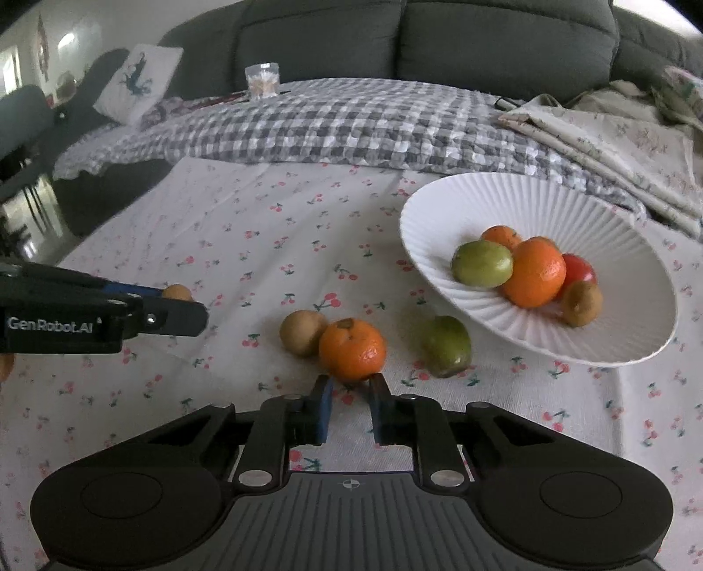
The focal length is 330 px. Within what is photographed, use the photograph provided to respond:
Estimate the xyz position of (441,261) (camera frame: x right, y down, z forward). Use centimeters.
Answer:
(5.5, -2.6, 19.9)

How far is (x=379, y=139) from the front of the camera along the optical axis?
36.8 cm

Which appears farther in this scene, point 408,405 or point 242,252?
point 242,252

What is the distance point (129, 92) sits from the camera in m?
0.888

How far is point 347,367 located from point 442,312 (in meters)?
0.081

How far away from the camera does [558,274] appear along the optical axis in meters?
0.164

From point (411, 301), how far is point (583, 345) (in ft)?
0.377

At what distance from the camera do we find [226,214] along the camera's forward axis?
0.334m

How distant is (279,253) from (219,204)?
15.2 cm

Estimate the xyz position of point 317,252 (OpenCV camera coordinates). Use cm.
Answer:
(-2.8, -4.1, 26.1)

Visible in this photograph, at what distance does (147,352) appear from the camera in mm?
200

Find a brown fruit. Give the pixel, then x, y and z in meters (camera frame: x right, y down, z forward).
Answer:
(302, 332), at (-0.027, 0.016, 0.179)

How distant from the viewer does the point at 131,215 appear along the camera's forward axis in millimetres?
375

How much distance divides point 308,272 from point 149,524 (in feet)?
0.708

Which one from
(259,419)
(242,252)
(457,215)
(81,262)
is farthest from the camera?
(81,262)

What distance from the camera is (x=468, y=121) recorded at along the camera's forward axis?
36.3 centimetres

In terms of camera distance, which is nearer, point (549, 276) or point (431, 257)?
point (549, 276)

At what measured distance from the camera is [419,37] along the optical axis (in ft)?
2.137

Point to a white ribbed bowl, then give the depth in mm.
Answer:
(615, 325), 160 mm

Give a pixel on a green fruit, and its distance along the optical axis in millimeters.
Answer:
[446, 346], 166 millimeters
